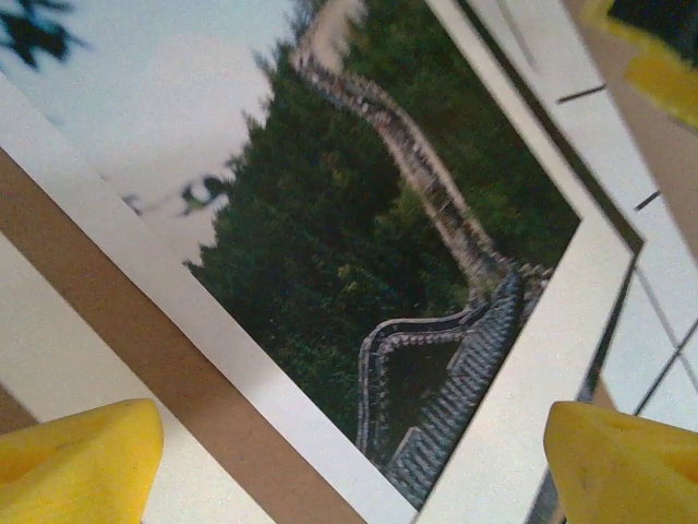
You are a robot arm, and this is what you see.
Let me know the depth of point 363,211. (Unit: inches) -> It's about 7.6 inches away.
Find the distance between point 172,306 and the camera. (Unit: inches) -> I'd say 5.6 inches.
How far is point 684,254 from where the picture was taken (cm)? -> Somewhere near 35.0 centimeters.
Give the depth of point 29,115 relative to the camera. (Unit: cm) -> I'd estimate 13.7 centimeters.
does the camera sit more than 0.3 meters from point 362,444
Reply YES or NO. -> NO
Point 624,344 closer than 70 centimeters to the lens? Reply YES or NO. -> YES
